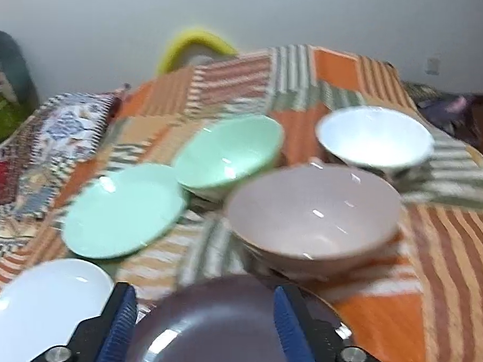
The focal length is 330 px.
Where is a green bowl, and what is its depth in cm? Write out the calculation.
Position in the image: (228, 157)
Edges: (182, 184), (277, 123)
Apparent span = sqrt((277 - 182)**2 + (184 - 123)**2) = 113 px
Real span ~ 14.3 cm
Distance from the camera = focal length * real span / apparent span = 330 * 14.3 / 113 = 41.8 cm
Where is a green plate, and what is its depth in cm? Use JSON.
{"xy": [122, 211], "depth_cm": 45.3}
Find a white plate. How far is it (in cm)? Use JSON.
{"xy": [36, 312], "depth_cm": 33.5}
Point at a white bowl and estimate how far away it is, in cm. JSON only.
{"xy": [373, 139], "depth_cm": 39.0}
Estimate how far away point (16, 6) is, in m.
1.266
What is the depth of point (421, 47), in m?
1.297
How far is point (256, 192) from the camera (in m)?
0.327
